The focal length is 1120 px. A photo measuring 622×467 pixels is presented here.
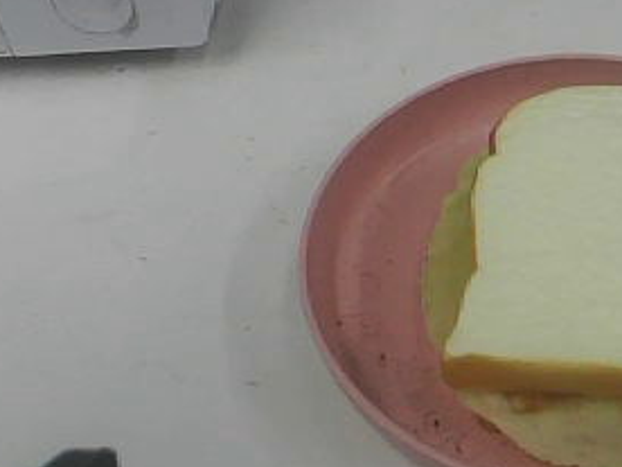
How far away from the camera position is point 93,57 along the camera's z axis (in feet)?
1.863

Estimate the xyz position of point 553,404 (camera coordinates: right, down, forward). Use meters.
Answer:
(0.081, 0.058, 0.372)

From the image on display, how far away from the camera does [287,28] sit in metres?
0.563

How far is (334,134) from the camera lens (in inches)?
20.03

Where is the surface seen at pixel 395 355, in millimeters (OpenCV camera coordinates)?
(32, 46, 426)

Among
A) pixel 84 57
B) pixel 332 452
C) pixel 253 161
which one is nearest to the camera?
pixel 332 452

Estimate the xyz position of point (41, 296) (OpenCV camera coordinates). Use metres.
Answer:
(-0.108, 0.026, 0.474)

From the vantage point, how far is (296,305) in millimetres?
451

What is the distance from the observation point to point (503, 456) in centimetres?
38.8

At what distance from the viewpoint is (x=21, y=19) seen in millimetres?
531

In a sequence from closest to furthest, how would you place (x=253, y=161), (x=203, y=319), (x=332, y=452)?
(x=332, y=452), (x=203, y=319), (x=253, y=161)

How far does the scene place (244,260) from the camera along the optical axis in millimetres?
469

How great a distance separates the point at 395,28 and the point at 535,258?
0.671 ft

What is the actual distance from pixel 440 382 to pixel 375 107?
0.155 m

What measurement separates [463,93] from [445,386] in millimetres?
132

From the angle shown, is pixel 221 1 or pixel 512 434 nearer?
pixel 512 434

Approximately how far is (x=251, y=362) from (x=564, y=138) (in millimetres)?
146

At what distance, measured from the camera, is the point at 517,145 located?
417 millimetres

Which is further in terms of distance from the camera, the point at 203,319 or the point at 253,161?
the point at 253,161

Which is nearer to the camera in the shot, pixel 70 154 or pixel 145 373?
pixel 145 373

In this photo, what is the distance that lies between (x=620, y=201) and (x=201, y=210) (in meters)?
0.185

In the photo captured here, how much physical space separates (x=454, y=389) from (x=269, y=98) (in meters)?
0.203

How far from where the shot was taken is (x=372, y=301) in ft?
1.457
